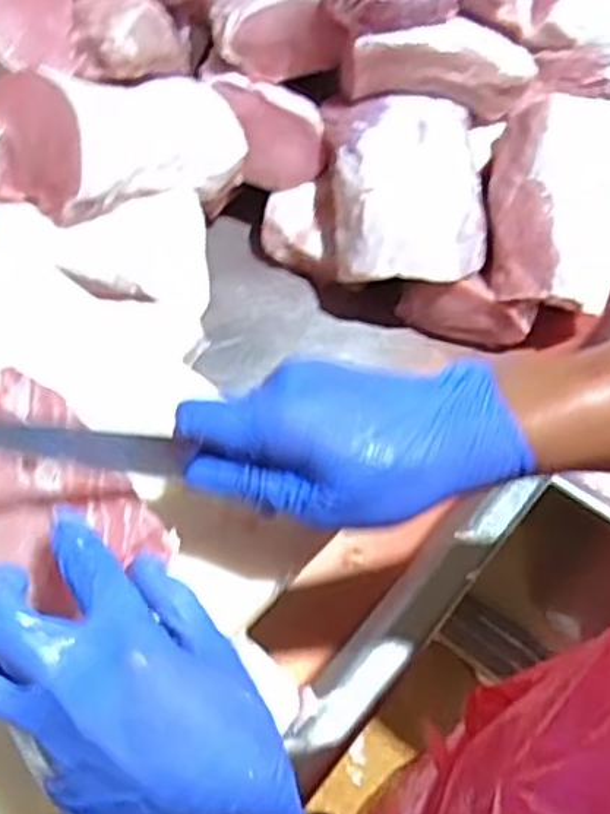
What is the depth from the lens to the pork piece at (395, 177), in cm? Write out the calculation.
Edge pixels: (405, 94), (405, 280)
True span across the line of sight ≈ 16.1 cm
Apparent span = 280 - 94 = 186 px
Focal length ≈ 850 px
Distance from the camera = focal length * true span / apparent span = 850 * 16.1 / 186 = 73.6 cm
